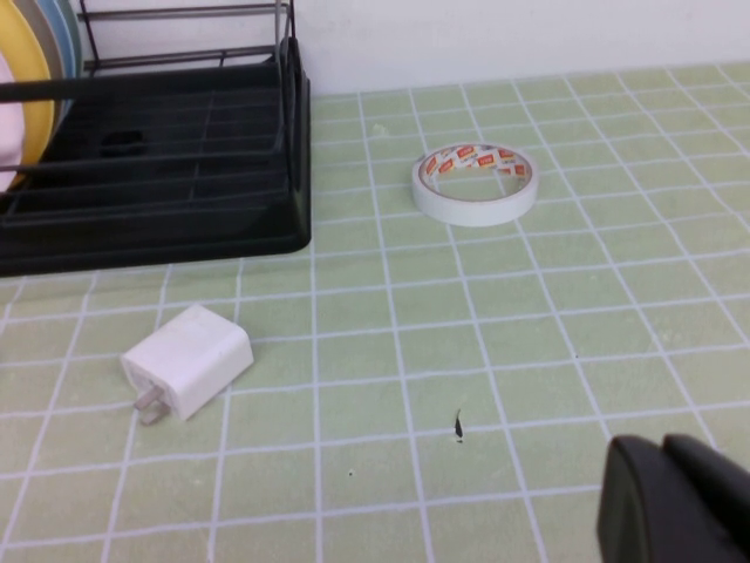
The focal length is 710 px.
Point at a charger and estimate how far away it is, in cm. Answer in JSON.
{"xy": [186, 361], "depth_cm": 37.4}
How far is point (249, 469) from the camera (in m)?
0.354
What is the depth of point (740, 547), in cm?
8.4
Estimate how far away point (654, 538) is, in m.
0.086
